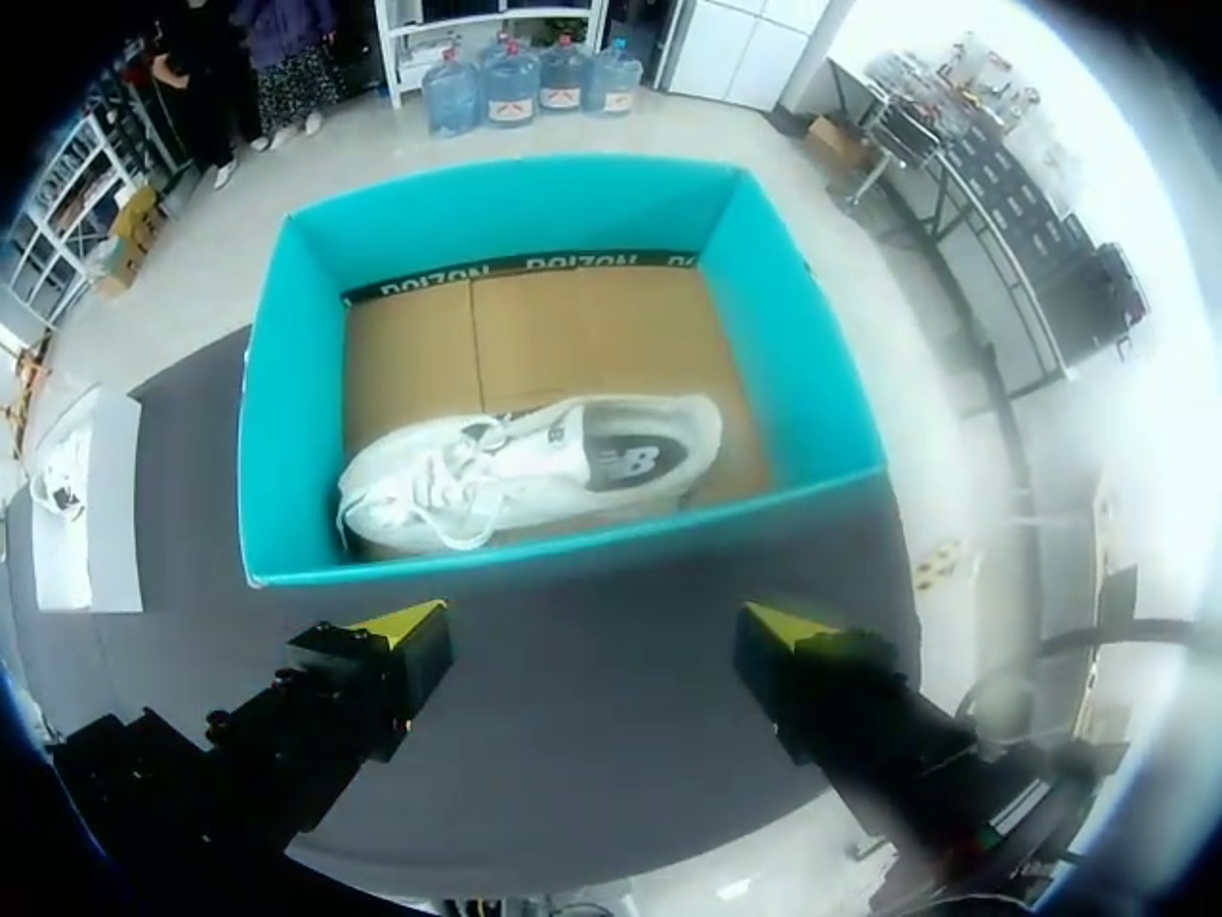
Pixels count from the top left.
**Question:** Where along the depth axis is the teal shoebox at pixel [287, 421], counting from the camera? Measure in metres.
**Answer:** approximately 0.22 metres

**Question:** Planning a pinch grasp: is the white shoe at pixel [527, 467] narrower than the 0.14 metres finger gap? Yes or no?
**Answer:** yes

